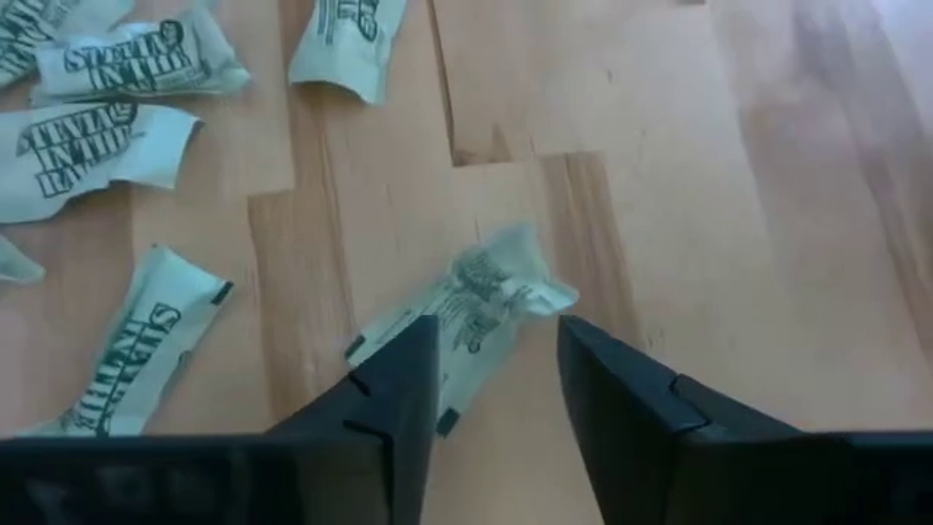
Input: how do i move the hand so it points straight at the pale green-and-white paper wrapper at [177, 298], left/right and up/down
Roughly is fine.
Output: 8 centimetres to the left and 1 centimetre up
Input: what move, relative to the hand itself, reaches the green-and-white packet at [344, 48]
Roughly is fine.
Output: 4 centimetres to the left, 6 centimetres up and 4 centimetres forward
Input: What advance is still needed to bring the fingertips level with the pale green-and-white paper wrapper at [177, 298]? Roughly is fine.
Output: 1 centimetre
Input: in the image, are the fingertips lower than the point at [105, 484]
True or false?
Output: false
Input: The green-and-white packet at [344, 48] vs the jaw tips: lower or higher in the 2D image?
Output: higher
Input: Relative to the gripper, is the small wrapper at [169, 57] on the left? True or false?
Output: true
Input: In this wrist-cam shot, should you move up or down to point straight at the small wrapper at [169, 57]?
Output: up
